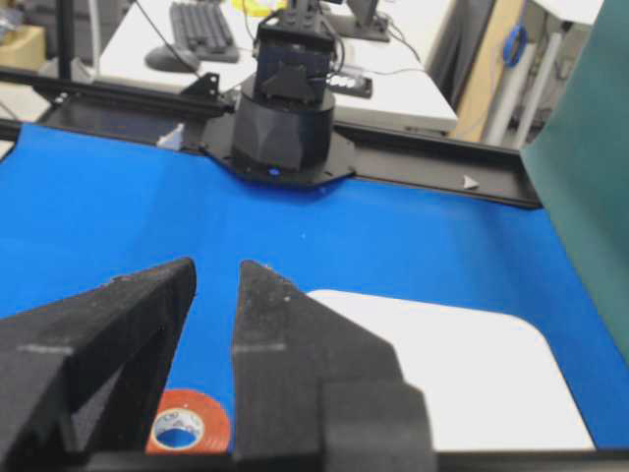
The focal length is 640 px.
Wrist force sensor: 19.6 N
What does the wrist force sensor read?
The wrist force sensor reads 19.6 N.
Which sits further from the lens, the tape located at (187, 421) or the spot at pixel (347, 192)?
The spot at pixel (347, 192)
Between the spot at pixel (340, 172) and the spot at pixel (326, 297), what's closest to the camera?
The spot at pixel (326, 297)
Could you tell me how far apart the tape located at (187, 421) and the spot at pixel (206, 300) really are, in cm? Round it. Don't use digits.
Fourteen centimetres
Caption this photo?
A robot gripper hovers over a blue work surface with an orange roll of tape and a white board.
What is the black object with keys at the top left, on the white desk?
a computer keyboard
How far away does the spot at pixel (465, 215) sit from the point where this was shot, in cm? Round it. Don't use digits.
Seventy-nine centimetres
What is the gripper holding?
nothing
